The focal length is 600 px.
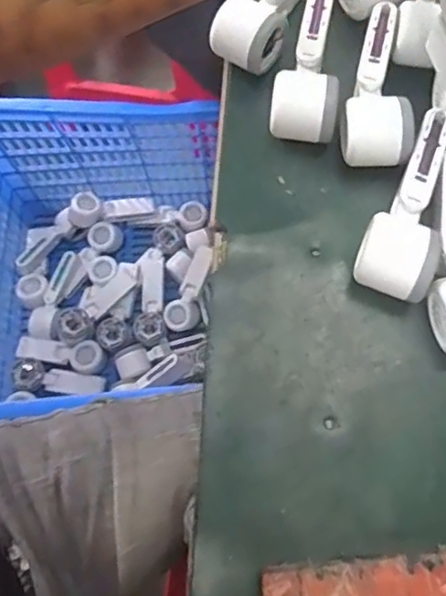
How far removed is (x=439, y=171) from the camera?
18.27 inches

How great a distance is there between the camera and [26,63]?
14.64 inches

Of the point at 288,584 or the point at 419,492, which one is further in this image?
the point at 419,492

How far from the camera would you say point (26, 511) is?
0.586m

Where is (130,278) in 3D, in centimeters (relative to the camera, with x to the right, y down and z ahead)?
(-17.7, -4.4, 120.2)

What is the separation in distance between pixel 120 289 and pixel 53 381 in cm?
20.0

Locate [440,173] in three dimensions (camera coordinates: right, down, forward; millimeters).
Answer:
(176, -100, 463)

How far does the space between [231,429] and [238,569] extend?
87 millimetres

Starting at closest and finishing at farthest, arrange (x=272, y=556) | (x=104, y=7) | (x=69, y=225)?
1. (x=104, y=7)
2. (x=272, y=556)
3. (x=69, y=225)

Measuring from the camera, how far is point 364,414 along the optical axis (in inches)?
17.93

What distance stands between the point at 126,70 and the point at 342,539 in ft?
4.164

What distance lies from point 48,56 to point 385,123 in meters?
0.258

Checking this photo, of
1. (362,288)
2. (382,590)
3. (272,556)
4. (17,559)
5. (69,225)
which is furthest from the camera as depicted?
(69,225)

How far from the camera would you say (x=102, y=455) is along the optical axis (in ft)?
2.014

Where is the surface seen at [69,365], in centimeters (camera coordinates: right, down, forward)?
(-28.0, 11.6, 119.1)

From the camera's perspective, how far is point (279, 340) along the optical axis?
18.79 inches

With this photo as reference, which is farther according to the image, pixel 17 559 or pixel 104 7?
pixel 17 559

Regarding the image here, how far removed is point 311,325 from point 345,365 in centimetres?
4.0

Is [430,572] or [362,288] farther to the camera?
[362,288]

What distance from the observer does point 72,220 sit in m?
1.254

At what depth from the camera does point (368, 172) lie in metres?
0.497

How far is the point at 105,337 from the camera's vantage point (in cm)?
118.6

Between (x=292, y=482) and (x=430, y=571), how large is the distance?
0.337ft
